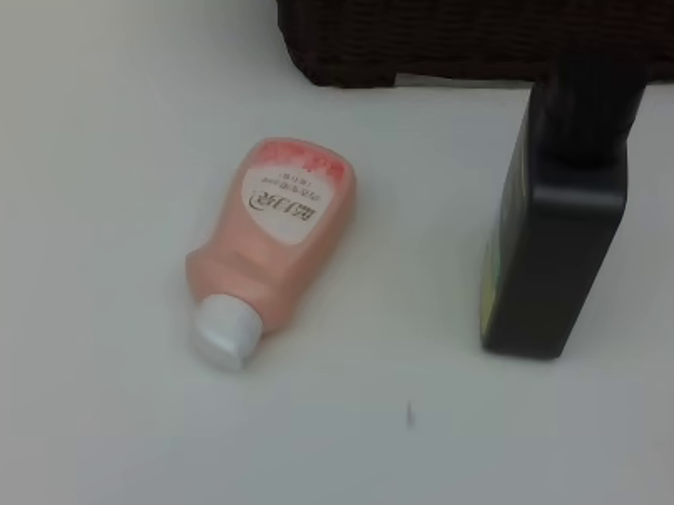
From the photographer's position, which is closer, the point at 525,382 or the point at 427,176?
the point at 525,382

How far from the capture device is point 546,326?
410 millimetres

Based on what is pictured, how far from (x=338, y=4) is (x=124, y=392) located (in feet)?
0.674

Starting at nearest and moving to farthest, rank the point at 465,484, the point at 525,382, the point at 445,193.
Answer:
the point at 465,484 → the point at 525,382 → the point at 445,193

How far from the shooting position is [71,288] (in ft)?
1.455

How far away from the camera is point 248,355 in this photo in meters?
0.410

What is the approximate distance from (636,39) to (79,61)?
0.282 m

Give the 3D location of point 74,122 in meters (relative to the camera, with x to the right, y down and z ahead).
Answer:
(-0.131, -0.064, 0.506)

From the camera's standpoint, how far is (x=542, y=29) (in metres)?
0.506

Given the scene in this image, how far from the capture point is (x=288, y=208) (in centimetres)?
44.1

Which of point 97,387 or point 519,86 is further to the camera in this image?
point 519,86

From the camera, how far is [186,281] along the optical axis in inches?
17.72

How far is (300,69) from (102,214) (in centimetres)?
13.6

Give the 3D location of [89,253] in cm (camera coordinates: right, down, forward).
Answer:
(-11.2, 0.0, 45.6)

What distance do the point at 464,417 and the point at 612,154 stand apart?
126 millimetres

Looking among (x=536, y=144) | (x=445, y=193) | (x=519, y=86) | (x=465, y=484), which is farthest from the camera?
(x=519, y=86)

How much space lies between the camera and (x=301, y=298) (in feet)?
1.469

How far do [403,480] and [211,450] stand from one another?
7.7cm

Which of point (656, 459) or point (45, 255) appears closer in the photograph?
point (656, 459)

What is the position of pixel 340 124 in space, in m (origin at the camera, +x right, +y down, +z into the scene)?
(0.002, -0.064, 0.517)

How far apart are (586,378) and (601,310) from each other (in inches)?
1.50

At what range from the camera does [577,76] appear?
13.42 inches

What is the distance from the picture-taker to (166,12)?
1.842ft
